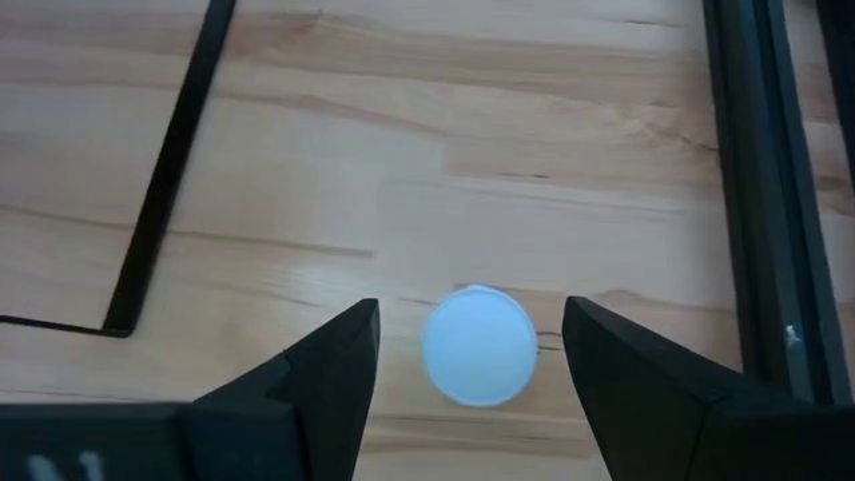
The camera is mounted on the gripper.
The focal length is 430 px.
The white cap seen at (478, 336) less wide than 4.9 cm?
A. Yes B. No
A. Yes
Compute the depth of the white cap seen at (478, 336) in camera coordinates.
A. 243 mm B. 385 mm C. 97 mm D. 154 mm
C. 97 mm
